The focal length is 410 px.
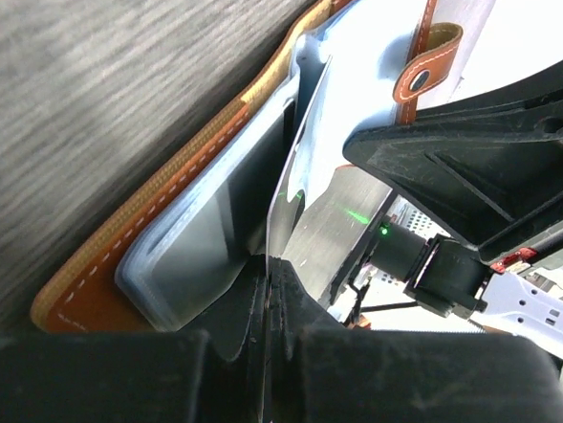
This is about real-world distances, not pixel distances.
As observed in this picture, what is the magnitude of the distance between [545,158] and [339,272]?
0.318m

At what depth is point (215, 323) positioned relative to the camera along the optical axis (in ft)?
0.269

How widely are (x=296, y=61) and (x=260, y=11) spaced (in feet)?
0.071

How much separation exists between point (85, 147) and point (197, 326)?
4.0cm

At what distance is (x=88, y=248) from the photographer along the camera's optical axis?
0.241 feet

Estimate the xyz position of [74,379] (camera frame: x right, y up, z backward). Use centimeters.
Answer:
(-1.6, -1.3, -3.1)

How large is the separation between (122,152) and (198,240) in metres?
0.031

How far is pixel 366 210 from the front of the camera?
40.7 centimetres

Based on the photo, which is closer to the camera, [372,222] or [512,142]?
[512,142]

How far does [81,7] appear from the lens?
0.053m

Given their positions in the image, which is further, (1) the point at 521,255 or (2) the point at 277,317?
(1) the point at 521,255

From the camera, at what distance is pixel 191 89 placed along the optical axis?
8.2 centimetres

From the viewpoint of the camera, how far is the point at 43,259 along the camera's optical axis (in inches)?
2.75

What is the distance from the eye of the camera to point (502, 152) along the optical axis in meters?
0.170

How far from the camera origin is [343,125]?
165 millimetres

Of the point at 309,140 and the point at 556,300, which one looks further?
the point at 556,300

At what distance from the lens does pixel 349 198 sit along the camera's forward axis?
29.7 cm

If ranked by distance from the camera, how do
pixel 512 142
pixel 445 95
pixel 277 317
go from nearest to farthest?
pixel 277 317
pixel 512 142
pixel 445 95

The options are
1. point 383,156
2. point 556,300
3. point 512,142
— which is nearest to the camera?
point 512,142

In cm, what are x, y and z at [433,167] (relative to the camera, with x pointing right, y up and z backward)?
(6.7, 1.9, -18.3)

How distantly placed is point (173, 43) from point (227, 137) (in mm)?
27

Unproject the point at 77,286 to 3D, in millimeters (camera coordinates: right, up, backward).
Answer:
(-37, -13, -73)
